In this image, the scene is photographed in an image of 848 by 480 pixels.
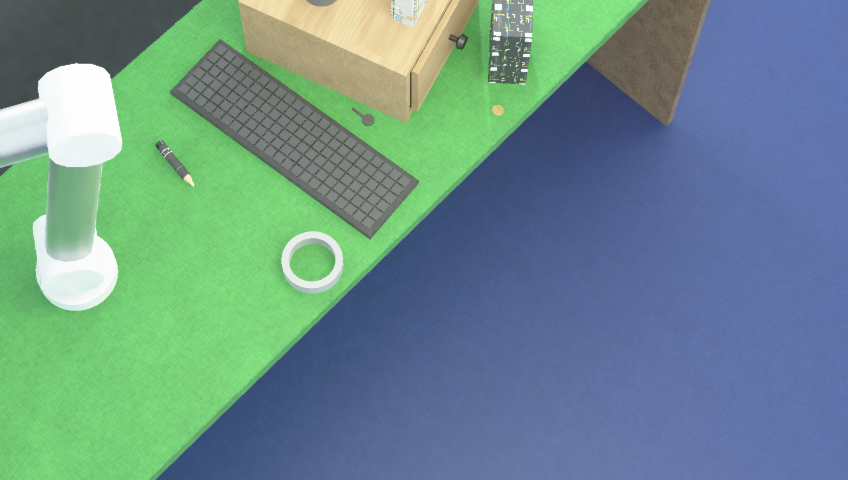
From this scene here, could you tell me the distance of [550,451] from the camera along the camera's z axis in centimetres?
349.7

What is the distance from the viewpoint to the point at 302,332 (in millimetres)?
2735

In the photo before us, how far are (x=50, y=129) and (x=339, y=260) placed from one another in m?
0.644

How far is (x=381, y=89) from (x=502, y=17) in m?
0.231

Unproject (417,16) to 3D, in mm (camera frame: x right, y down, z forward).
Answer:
(-11, -362, 2747)

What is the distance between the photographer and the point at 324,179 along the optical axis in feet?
9.221

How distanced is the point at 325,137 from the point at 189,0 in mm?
802

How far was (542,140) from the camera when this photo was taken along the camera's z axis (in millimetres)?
3771

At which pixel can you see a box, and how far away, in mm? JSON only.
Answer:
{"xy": [510, 41], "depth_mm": 2765}

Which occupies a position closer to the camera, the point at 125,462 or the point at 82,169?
the point at 82,169

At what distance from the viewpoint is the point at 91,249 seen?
2.629m

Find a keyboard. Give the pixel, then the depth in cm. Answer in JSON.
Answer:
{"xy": [295, 138], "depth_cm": 283.8}

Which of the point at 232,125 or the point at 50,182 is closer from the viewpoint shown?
the point at 50,182

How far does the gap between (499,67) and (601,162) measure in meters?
0.950

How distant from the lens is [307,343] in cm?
358.3

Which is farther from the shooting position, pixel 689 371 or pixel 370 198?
pixel 689 371

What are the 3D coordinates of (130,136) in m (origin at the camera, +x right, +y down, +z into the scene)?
(-0.494, -0.174, 2.855)

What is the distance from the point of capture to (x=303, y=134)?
2.841 meters

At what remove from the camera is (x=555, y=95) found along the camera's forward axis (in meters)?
3.815
